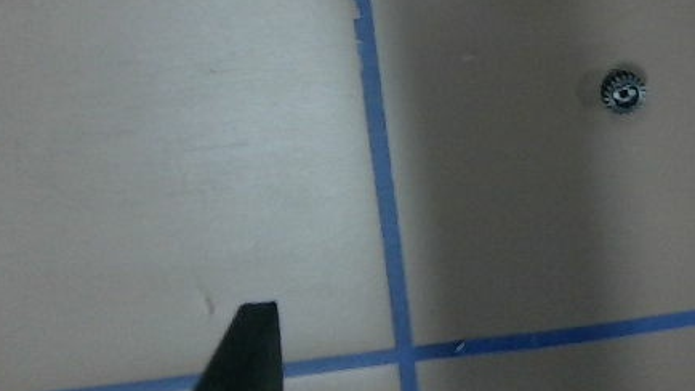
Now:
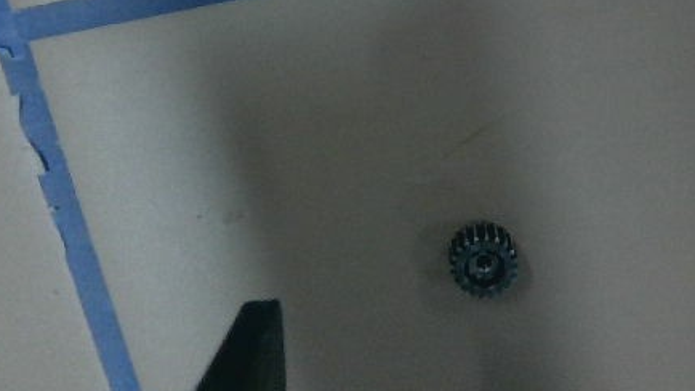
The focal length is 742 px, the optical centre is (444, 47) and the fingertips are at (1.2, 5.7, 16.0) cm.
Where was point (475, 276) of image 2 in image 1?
[618, 101]
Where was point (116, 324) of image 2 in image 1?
[384, 120]
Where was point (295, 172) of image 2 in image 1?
[512, 28]
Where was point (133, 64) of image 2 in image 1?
out of view
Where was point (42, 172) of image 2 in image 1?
[357, 16]
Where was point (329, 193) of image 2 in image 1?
[531, 43]
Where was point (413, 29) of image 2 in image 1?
out of view
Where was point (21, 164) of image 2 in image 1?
[346, 10]
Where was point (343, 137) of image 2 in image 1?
[545, 8]
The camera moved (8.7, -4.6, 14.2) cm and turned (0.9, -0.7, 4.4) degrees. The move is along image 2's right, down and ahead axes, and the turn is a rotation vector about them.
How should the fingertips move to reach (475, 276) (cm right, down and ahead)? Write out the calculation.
In image 1: (618, 101)
Lens distortion: small
Without the rotation = (618, 101) rotated by (-0.9, 0.7, -4.4) degrees = (632, 99)
Parallax in y = 99 − 276 = -177 px
Pixels from centre = 99 − 47 = 52 px
Depth = (focal length × move down − pixels from centre × move ahead) ÷ parallax = (742 × (-4.6) − 52 × 14.2) ÷ (-177) = (-3413.2 − 738.4) ÷ (-177) = -4151.6 ÷ (-177) = 23.5 cm
Right of the camera = (x − centre x) × depth ÷ focal length = (475 − 444) × 23.5 ÷ 742 = 1.0 cm
Down from the camera = (y − centre y) × depth ÷ focal length = (276 − 47) × 23.5 ÷ 742 = 7.3 cm
Offset = (right, down, depth) − fingertips = (1.0, 7.3, 23.5) − (1.2, 5.7, 16.0) = (-0.2, 1.6, 7.5) cm
Is that point where the fingertips would close? no
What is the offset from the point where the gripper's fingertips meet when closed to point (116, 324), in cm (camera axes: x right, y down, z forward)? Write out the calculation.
In image 1: (384, 120)
Lens distortion: small
Without the rotation = (384, 120) rotated by (-0.9, 0.7, -4.4) degrees = (399, 136)
Parallax in x = 399 − 116 = 283 px
Pixels from centre = 399 − 444 = -45 px
Depth = (focal length × move right − pixels from centre × move ahead) ÷ parallax = (742 × 8.7 − (-45) × 14.2) ÷ 283 = (6455.4 − (-639)) ÷ 283 = 7094.4 ÷ 283 = 25.1 cm
Right of the camera = (x − centre x) × depth ÷ focal length = (116 − 444) × 25.1 ÷ 742 = -11.1 cm
Down from the camera = (y − centre y) × depth ÷ focal length = (324 − 47) × 25.1 ÷ 742 = 9.4 cm
Offset = (right, down, depth) − fingertips = (-11.1, 9.4, 25.1) − (1.2, 5.7, 16.0) = (-12.3, 3.7, 9.1) cm
Is that point where the fingertips would close? no
